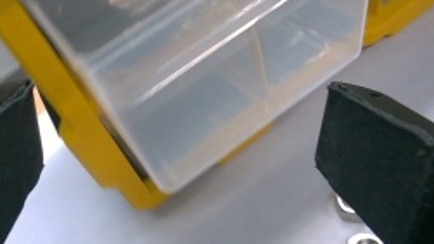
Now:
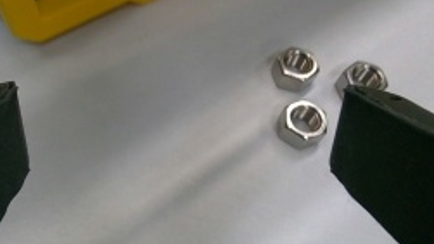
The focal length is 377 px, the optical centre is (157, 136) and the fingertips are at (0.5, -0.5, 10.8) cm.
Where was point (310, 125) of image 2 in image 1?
out of view
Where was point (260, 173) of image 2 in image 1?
out of view
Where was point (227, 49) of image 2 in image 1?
[293, 190]
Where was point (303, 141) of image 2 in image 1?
out of view
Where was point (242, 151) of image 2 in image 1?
out of view
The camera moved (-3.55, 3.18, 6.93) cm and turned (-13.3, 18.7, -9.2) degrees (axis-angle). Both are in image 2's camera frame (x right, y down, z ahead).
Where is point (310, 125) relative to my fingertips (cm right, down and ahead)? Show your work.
Match in image 1: out of view, so can't triangulate
Estimated depth ≈ 19.3 cm
Right of the camera = (x - centre x) · depth / focal length = (310 - 157) · 19.3 / 377 = 7.8 cm
Down from the camera = (y - centre y) · depth / focal length = (125 - 136) · 19.3 / 377 = -0.6 cm
From the fingertips = (right, down, depth) - fingertips = (7.8, -0.6, 19.3) - (0.5, -0.5, 10.8) = (7.3, -0.1, 8.5) cm
Between the fingers? no
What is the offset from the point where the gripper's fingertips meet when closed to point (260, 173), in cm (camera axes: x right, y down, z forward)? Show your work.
Match in image 1: out of view, so can't triangulate
Estimated depth ≈ 18.2 cm
Right of the camera = (x - centre x) · depth / focal length = (260 - 157) · 18.2 / 377 = 5.0 cm
Down from the camera = (y - centre y) · depth / focal length = (173 - 136) · 18.2 / 377 = 1.8 cm
From the fingertips = (right, down, depth) - fingertips = (5.0, 1.8, 18.2) - (0.5, -0.5, 10.8) = (4.5, 2.3, 7.4) cm
Between the fingers? no
